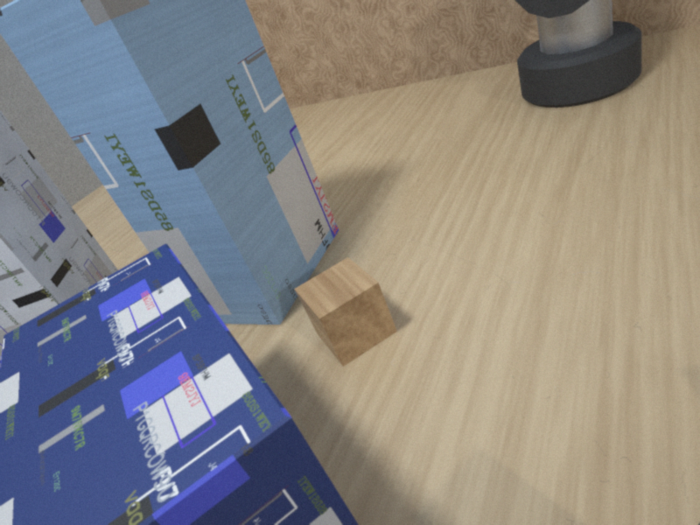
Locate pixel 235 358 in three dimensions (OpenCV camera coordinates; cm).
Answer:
(-2.9, 2.4, 12.5)

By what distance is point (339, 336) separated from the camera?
21.7 cm

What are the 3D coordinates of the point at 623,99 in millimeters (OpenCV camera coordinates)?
(192, -115, 345)

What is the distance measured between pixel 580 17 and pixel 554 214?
169 mm

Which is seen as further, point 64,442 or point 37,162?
point 37,162

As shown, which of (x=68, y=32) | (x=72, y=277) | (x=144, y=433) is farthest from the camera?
(x=72, y=277)

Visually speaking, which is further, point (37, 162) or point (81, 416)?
point (37, 162)

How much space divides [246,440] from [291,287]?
176 mm

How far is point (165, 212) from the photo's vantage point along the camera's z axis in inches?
9.40

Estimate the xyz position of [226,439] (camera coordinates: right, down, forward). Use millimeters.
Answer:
(-26, 37, 104)

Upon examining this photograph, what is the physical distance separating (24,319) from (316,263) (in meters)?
0.16

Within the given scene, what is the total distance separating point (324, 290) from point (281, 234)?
6.0cm

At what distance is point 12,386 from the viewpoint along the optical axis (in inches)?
5.90

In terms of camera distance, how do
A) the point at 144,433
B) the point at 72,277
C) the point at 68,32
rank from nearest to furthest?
1. the point at 144,433
2. the point at 68,32
3. the point at 72,277

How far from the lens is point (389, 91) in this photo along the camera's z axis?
0.55 meters

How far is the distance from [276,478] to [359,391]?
0.342 feet

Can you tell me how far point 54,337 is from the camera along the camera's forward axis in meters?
0.17

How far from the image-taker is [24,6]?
0.626 feet

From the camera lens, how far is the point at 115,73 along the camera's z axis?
0.20 meters

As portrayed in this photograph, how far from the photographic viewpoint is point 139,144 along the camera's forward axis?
0.22 metres

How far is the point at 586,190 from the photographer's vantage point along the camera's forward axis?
0.27 m

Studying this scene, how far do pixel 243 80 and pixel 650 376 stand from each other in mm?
219

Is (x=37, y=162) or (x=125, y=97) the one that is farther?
(x=37, y=162)
